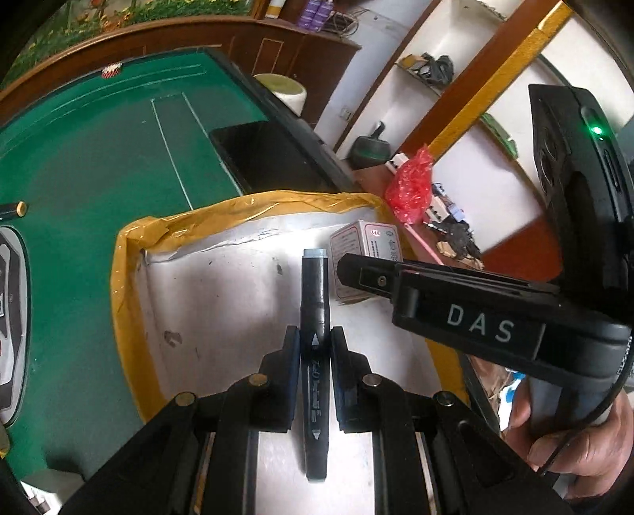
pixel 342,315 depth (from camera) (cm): 17.0
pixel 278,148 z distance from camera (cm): 23.1
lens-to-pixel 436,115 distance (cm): 78.2
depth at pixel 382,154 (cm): 108.6
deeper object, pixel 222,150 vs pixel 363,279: pixel 222,150
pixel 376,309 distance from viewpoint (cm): 18.0
